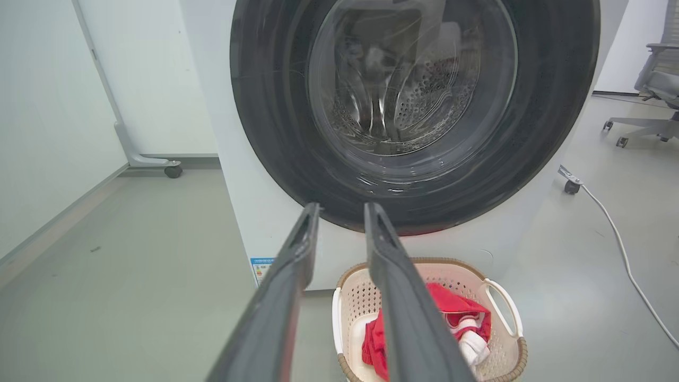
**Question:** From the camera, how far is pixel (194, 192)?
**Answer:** Roughly 99.9 centimeters

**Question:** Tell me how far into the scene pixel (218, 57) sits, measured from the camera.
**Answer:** Roughly 33.4 centimeters

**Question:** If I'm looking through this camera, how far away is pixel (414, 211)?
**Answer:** Roughly 46.0 centimeters

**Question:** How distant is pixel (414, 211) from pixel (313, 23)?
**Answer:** Roughly 32.3 centimeters

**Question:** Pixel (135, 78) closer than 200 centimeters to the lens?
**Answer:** Yes

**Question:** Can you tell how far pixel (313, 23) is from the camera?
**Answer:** Roughly 30.9 centimeters

